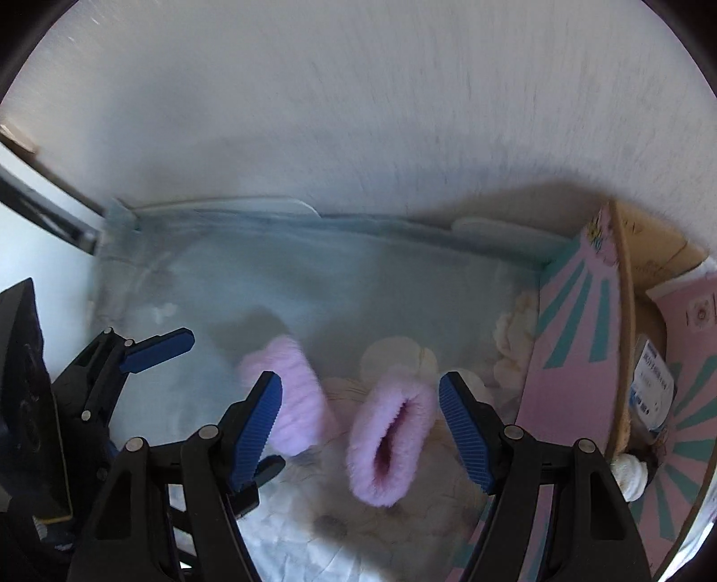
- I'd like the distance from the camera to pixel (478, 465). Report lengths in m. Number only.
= 0.066
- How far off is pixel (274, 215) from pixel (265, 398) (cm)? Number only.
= 22.7
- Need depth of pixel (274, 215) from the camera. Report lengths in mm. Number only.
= 276
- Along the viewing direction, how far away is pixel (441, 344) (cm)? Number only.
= 23.0
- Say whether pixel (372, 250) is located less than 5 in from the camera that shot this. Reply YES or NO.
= NO
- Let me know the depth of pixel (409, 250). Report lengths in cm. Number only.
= 26.2
